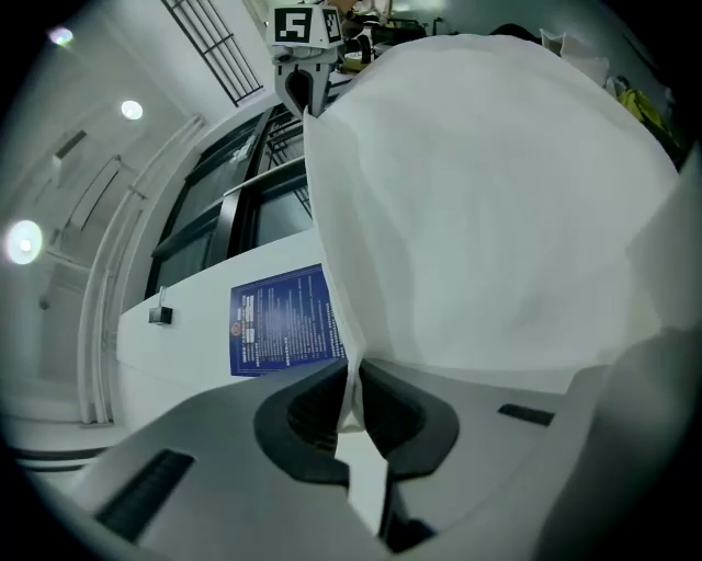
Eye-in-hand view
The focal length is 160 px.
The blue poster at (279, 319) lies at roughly 44.2 cm from the camera.
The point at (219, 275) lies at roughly 56.3 cm from the camera.
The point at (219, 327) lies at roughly 48.9 cm from the camera.
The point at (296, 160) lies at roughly 109.4 cm from the camera.
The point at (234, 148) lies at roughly 197.3 cm from the camera.
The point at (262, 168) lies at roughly 133.0 cm from the camera.
